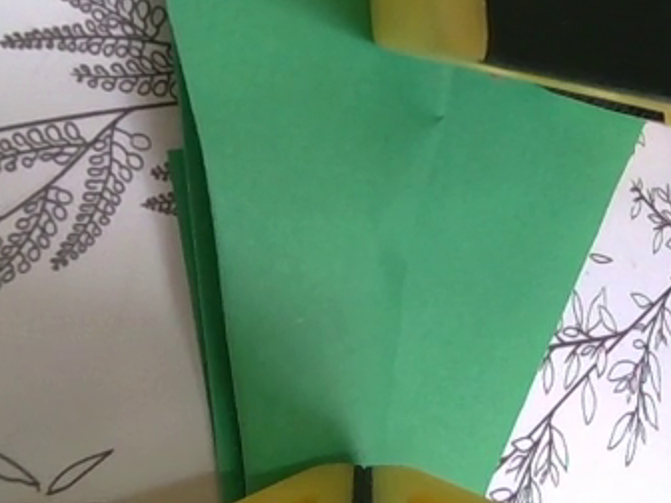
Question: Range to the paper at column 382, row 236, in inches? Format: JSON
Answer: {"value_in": 4.0}

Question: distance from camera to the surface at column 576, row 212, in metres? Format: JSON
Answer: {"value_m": 0.125}

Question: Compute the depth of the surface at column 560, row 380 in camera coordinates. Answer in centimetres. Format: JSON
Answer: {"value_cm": 12.5}

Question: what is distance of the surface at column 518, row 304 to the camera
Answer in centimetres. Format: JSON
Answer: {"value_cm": 11.7}

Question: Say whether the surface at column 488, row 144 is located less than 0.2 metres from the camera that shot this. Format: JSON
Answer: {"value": true}

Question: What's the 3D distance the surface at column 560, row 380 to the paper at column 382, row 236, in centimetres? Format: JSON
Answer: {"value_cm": 4.4}

